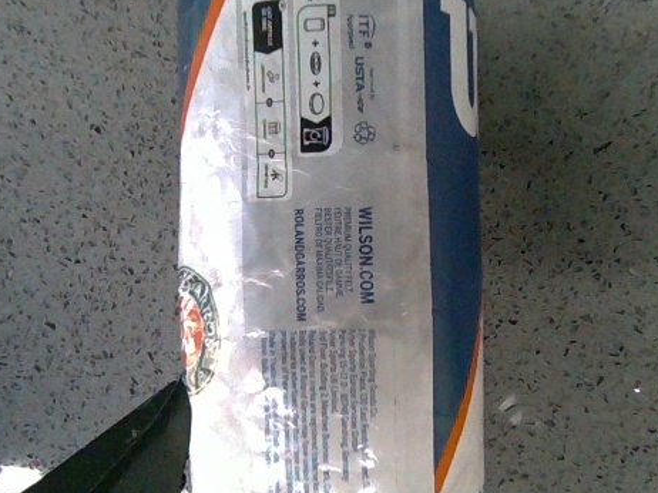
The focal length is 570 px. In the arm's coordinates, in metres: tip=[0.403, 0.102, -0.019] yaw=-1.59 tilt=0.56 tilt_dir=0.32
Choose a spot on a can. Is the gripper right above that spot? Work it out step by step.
Can: pixel (332, 274)
Where the gripper would land: (424, 382)
Error right in the image ~ -0.018 m
Error up in the image ~ 0.023 m
Image right, in the arm's axes = (cos(yaw), sin(yaw)) = (cos(-1.59), sin(-1.59)) = (-0.019, -1.000)
Image up, in the arm's axes = (-sin(yaw), cos(yaw)) = (1.000, -0.019)
Move = error right * image right + error up * image up = -0.018 * (-0.019, -1.000) + 0.023 * (1.000, -0.019) = (0.023, 0.018) m
Goal = tip + move = (0.403, 0.102) + (0.023, 0.018) = (0.426, 0.120) m
Distance to move = sqrt(0.023**2 + 0.018**2) = 0.029 m
Lined up (within 0.02 m)? 0.029 >= 0.02, so no
